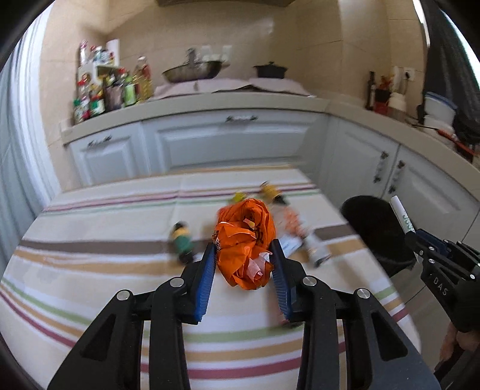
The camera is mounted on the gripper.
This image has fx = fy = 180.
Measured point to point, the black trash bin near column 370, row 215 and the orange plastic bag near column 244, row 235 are 56 cm apart.
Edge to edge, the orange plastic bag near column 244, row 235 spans 3 cm.
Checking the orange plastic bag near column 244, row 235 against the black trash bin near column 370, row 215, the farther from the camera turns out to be the black trash bin.
